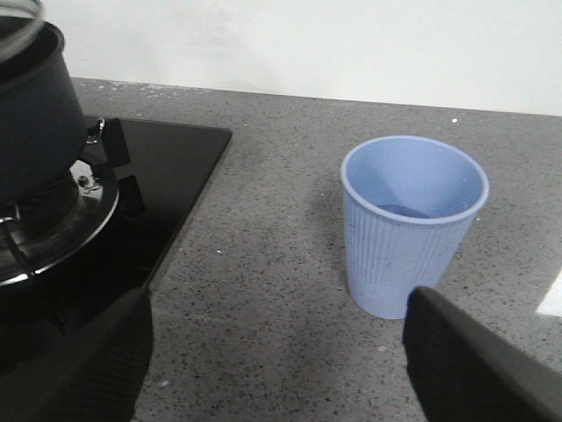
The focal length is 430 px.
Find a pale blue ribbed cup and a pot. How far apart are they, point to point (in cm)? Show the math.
Pale blue ribbed cup: at (414, 221), depth ~ 22.2 cm
Pot: at (35, 115), depth ~ 28.0 cm
Offset across the image ~ 23.7 cm
Depth offset = 28.0 - 22.2 = 5.8 cm
Total distance = sqrt(offset across the image**2 + depth offset**2) = sqrt(23.7**2 + 5.8**2) = 24.4 cm
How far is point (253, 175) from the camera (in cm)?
42.4
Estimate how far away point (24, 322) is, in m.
0.294
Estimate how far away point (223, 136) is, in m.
0.459
